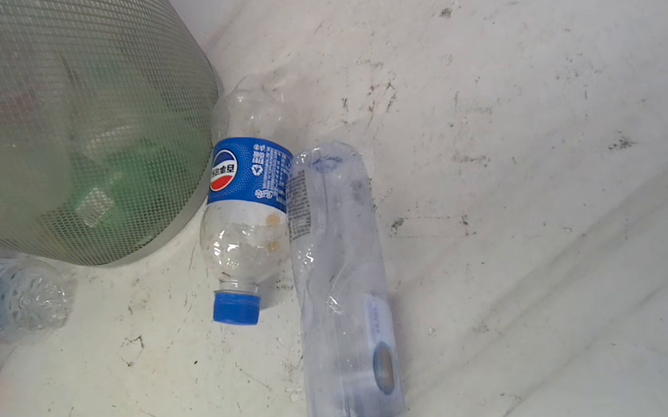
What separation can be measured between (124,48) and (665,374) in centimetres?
33.3

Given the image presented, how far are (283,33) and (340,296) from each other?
23.4 centimetres

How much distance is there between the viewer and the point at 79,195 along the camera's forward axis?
24.5cm

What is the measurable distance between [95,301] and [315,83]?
9.96 inches

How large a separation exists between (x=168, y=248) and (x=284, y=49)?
18.6 centimetres

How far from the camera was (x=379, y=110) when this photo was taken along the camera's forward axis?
31.9 cm

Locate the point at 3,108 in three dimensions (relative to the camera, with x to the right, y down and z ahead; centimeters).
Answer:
(-15.6, -4.4, 18.3)

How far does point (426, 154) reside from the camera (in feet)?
0.98

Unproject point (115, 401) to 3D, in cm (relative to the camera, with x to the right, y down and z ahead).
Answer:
(-17.1, 14.1, 30.0)

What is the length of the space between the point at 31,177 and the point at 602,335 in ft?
1.07

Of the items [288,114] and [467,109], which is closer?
[467,109]

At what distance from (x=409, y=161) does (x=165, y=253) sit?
0.672 ft

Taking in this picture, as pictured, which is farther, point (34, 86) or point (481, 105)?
point (481, 105)

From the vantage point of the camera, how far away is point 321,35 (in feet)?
1.16

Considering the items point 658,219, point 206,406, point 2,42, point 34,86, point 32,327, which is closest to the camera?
point 2,42

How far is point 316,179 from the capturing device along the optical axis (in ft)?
0.85

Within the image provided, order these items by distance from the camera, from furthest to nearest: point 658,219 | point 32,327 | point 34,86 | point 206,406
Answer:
1. point 32,327
2. point 206,406
3. point 658,219
4. point 34,86

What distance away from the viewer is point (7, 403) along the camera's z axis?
325 mm

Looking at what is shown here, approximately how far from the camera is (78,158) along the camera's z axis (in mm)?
231

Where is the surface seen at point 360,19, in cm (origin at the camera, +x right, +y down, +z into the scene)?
(1.9, -14.2, 34.9)

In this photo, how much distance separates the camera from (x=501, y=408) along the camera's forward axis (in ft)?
0.79

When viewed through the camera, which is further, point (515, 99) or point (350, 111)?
point (350, 111)

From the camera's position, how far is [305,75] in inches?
13.65
